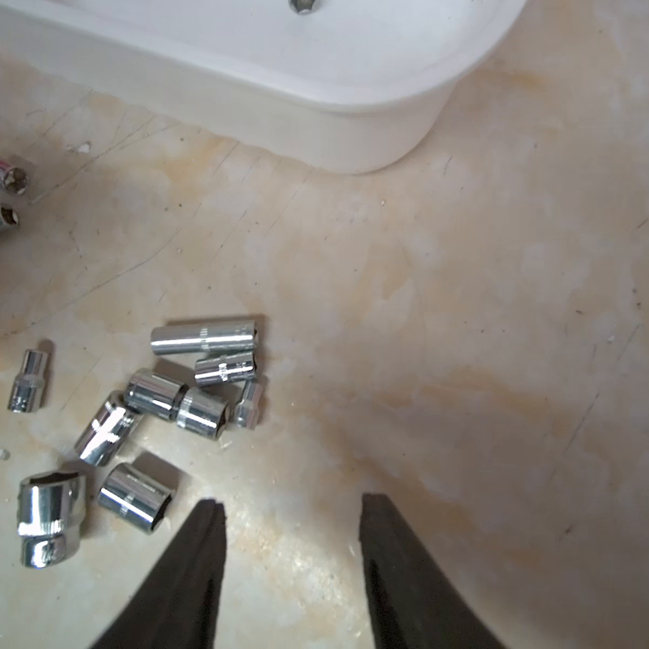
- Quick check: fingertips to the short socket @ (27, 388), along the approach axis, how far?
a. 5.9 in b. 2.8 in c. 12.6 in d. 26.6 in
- b.
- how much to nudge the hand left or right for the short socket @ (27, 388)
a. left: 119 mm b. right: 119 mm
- a.
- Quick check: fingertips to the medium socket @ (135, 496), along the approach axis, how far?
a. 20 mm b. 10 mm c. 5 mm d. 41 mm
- d.
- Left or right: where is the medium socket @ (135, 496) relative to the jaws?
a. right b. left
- b.
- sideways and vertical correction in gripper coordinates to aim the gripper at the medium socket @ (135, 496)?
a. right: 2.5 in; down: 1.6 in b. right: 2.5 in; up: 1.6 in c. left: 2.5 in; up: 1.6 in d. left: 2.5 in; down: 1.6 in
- d.
